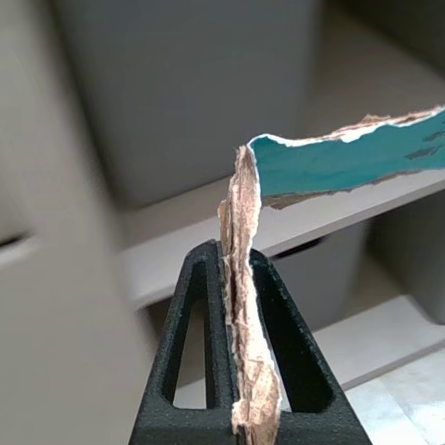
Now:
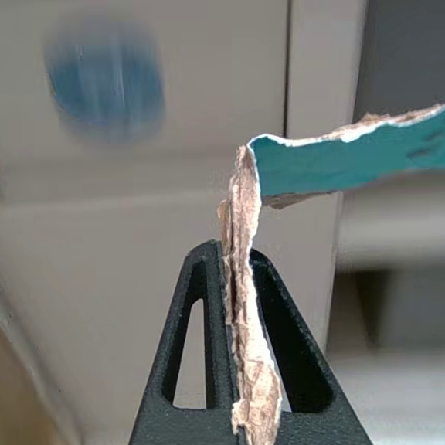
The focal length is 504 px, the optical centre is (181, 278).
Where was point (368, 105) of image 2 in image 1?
[118, 114]
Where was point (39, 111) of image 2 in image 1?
out of view
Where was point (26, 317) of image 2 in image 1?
out of view
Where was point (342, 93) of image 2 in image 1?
[55, 123]
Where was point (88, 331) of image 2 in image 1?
out of view
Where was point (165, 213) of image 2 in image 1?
out of view
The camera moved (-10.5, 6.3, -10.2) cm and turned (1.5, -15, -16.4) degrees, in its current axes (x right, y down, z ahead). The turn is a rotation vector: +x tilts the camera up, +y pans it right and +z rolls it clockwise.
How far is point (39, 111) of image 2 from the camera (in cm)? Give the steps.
In image 1: out of view, so can't triangulate
Estimated depth ~ 46.7 cm
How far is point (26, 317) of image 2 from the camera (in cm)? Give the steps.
In image 1: out of view, so can't triangulate
Estimated depth ~ 67.2 cm
